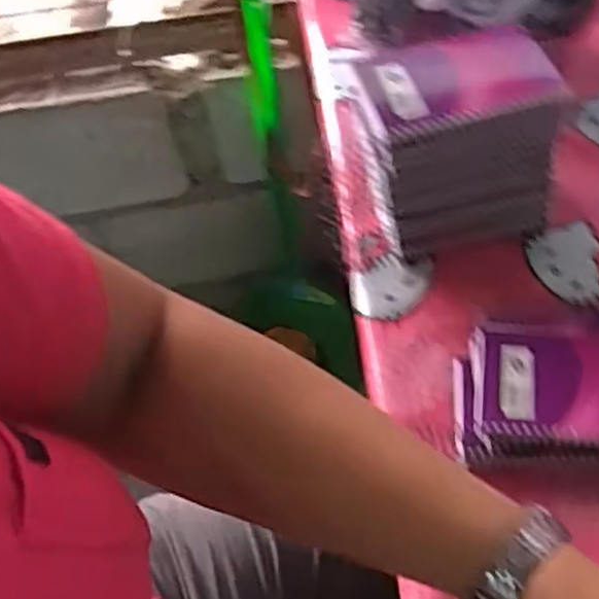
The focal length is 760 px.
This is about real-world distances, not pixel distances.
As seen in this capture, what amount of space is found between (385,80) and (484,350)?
19.9 cm

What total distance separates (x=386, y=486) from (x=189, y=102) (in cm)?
83.7

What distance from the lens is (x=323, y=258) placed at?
119.1 cm

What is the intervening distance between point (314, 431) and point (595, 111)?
47.6 centimetres

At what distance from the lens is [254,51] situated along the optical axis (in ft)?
3.444

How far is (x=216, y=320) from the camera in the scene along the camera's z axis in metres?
0.371

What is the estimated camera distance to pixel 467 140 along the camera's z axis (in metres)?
0.510

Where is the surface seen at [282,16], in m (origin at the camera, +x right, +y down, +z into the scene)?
(-0.018, -0.381, 1.053)

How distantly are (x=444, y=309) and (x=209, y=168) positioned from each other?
2.307 feet

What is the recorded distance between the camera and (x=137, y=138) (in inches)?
44.10

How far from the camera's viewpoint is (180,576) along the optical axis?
496 millimetres

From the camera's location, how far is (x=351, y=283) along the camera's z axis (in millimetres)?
596

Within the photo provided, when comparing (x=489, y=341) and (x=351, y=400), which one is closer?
(x=351, y=400)

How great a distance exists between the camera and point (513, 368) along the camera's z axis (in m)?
0.493

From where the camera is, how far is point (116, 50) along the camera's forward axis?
1069 millimetres

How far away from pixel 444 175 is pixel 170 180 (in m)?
0.706

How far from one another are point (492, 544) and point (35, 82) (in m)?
0.959

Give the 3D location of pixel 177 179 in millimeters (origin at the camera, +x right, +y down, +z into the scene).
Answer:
(-175, -177, 1174)

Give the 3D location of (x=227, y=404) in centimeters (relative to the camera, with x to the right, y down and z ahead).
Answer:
(-3.1, 4.8, 34.7)
